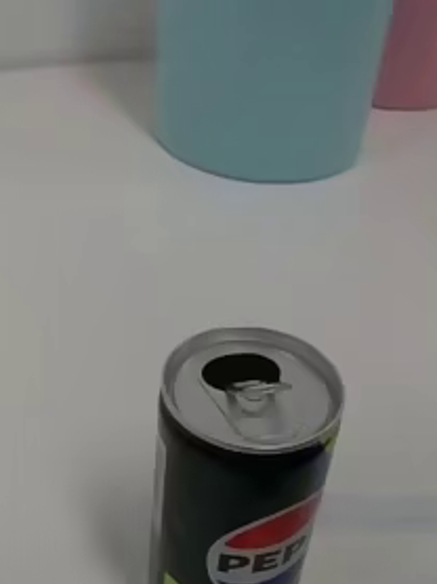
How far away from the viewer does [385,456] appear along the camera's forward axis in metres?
0.356

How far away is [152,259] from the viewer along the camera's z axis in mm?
474

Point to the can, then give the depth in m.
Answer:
(246, 498), 0.224 m

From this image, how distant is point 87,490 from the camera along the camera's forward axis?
1.077 feet

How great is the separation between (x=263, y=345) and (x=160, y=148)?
36.0 centimetres

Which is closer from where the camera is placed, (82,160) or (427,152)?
(82,160)

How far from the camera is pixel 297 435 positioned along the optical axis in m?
0.222

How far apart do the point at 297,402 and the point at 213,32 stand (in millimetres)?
333

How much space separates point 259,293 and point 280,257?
0.136ft

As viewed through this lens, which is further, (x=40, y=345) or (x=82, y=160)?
(x=82, y=160)

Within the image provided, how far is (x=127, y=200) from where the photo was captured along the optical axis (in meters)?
0.527

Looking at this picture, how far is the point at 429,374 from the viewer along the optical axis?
403 millimetres

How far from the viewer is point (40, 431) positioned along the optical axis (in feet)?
1.160

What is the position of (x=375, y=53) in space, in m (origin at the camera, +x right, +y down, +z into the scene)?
(0.101, -0.153, 0.543)

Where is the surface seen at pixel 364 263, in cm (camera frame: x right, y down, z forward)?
(8.5, -1.6, 48.6)

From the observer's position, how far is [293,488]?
0.227 m

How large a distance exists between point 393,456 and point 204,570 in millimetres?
137

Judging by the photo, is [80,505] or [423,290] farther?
[423,290]
